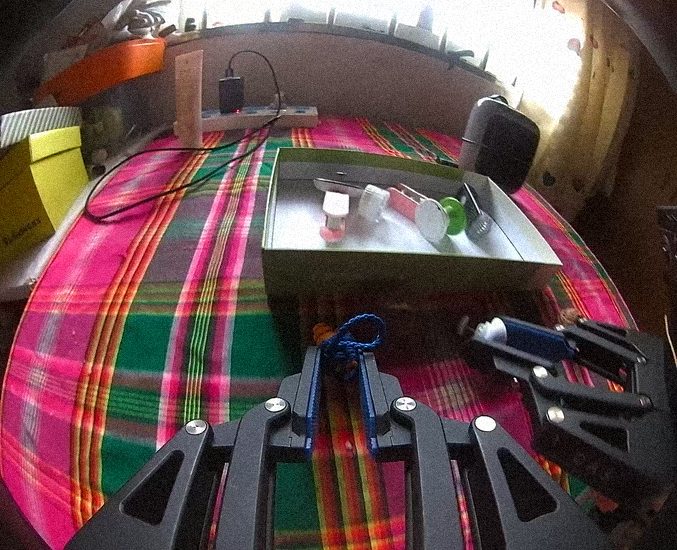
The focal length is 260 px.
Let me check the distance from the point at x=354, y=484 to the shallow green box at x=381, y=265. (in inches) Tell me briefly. ~4.3 in
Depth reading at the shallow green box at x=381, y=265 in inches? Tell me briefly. Looks like 5.3 in.
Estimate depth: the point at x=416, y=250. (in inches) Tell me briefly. Looks like 7.6 in.
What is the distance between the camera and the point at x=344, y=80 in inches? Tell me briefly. About 17.3 in.
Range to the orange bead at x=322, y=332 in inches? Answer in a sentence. The orange bead at x=322, y=332 sits about 5.2 in away.
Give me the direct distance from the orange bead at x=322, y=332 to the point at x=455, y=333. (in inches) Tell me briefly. Roughly 3.3 in.
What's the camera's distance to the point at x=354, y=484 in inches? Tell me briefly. 3.6 in.
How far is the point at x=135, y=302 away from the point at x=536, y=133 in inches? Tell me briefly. Roughly 19.0 in.
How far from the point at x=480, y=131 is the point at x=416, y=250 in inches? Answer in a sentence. The distance is about 8.9 in.
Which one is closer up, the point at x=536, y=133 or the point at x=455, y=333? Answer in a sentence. That would be the point at x=455, y=333.
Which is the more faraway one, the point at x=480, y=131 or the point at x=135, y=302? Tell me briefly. Looks like the point at x=480, y=131.
